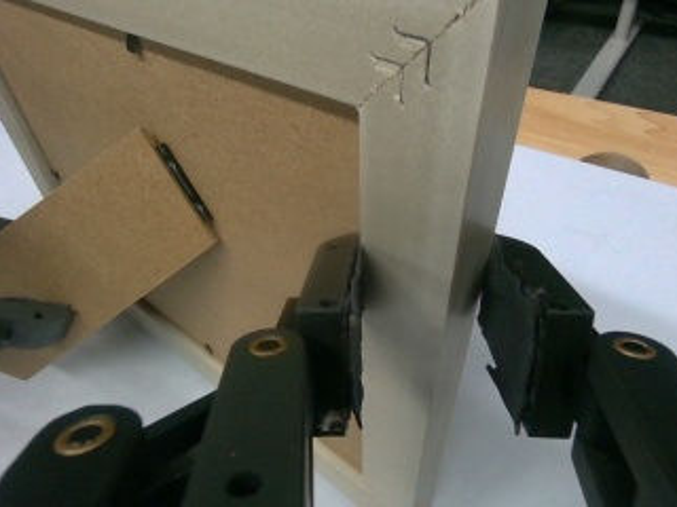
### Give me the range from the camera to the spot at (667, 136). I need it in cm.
The camera is 32.0 cm from the spot at (667, 136).

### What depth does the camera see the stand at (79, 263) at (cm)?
Maybe 19.0 cm.

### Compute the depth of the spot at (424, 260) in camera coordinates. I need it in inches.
I'd estimate 3.3 in.

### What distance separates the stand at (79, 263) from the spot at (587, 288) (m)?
Looks like 0.243 m.

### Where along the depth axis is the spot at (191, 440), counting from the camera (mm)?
Roughly 68 mm.

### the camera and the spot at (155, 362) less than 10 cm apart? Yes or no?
no

